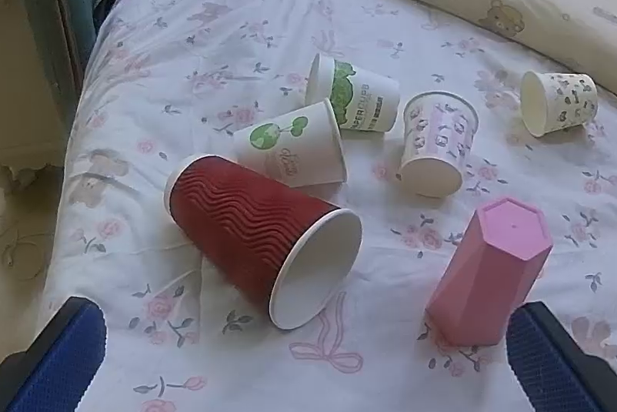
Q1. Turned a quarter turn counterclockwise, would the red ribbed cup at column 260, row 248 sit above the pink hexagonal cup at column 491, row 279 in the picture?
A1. no

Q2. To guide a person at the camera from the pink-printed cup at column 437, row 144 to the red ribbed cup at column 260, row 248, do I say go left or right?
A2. left

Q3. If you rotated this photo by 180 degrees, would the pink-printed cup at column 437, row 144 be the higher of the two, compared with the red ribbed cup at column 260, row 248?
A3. no

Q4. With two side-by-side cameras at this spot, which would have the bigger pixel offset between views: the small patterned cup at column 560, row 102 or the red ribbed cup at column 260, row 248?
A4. the red ribbed cup

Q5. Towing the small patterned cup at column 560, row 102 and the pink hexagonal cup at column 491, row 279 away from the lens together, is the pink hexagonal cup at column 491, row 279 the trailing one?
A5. yes

